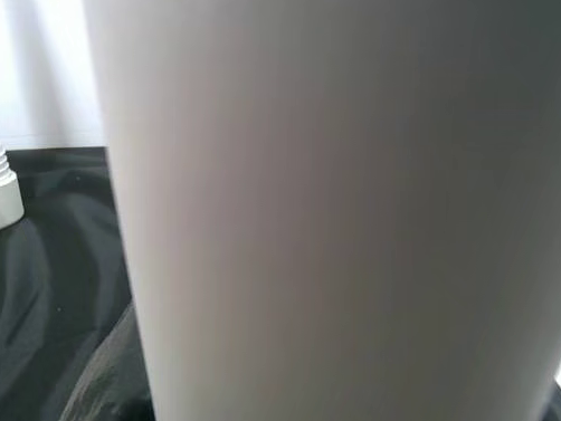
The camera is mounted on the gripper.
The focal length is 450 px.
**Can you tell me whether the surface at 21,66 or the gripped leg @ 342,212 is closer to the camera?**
gripped leg @ 342,212

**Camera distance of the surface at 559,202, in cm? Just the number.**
4.3

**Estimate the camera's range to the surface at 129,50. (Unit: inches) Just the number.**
1.7

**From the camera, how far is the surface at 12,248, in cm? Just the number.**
32.8

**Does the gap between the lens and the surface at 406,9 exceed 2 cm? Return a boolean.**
true

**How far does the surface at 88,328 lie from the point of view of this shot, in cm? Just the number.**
25.7

